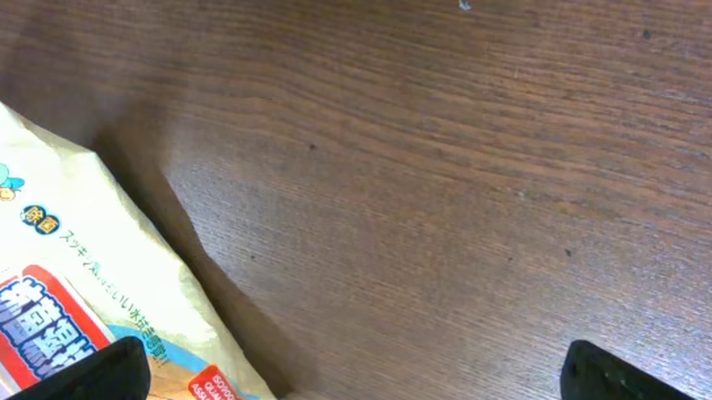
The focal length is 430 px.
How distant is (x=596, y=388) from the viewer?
0.268 ft

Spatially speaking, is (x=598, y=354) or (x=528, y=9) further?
(x=528, y=9)

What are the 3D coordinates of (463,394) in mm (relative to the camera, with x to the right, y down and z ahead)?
(52, 93, 204)

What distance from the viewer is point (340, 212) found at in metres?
0.211

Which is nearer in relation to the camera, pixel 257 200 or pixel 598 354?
pixel 598 354

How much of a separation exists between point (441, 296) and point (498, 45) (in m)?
0.114

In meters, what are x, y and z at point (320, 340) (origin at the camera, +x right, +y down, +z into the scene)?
(-0.019, 0.074, 0.224)

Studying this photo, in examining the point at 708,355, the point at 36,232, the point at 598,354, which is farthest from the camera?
the point at 36,232

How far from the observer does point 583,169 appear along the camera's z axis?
17.5cm

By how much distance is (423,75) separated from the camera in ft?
0.621

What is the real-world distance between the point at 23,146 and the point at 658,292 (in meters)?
0.288

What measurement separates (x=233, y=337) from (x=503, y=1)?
0.216 metres

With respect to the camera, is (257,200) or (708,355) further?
(257,200)

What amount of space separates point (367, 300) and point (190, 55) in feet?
0.516

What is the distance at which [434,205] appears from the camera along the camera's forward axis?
0.642 ft

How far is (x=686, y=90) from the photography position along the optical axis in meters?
0.161

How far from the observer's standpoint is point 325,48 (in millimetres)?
201

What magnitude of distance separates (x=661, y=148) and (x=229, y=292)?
0.706 ft

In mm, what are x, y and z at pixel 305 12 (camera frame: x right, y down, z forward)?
(-24, -89, 202)

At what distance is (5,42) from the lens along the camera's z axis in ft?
0.867

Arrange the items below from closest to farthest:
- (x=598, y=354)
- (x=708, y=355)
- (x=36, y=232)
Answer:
1. (x=598, y=354)
2. (x=708, y=355)
3. (x=36, y=232)

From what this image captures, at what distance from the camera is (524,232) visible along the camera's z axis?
0.608ft

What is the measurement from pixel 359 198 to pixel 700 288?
0.144 metres
